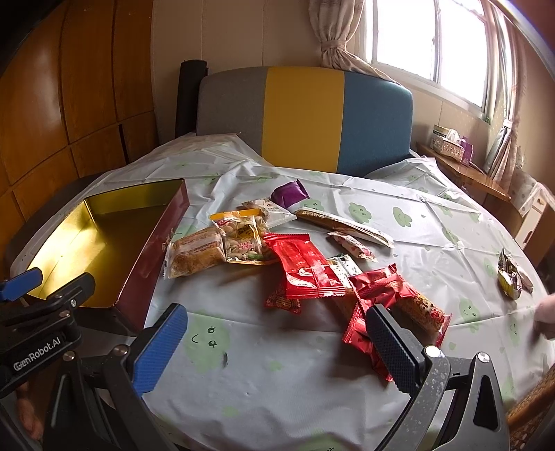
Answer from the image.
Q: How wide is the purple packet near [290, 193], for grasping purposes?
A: 3.8 cm
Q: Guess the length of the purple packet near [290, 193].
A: 5.9 cm
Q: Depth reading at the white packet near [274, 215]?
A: 31.9 cm
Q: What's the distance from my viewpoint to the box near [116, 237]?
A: 30.3 cm
